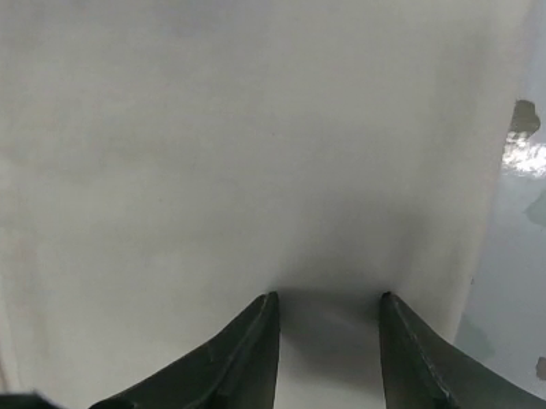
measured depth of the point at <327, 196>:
13.7 centimetres
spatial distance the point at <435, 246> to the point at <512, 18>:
5.8 centimetres
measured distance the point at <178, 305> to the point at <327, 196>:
5.6 centimetres
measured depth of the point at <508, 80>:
11.9 centimetres
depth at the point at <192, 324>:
16.2 centimetres
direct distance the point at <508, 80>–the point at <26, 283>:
14.2 centimetres
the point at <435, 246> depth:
13.9 centimetres
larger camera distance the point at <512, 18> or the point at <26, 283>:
the point at <26, 283>
